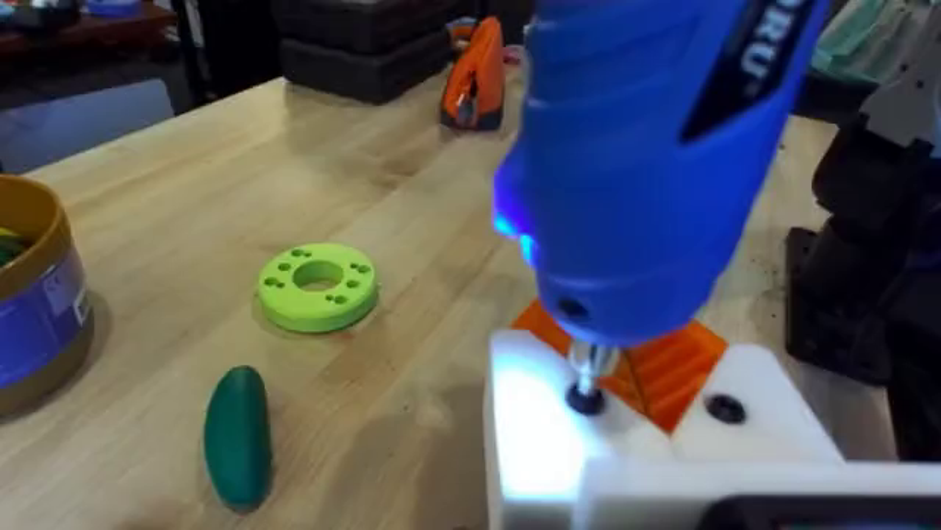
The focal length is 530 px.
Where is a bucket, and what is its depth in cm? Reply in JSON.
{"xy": [37, 301], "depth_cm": 29.4}
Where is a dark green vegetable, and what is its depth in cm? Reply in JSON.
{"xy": [235, 433], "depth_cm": 28.6}
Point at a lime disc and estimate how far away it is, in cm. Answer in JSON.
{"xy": [318, 284], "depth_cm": 42.7}
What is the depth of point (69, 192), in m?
0.510
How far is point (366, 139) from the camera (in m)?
0.652
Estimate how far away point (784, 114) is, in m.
0.107
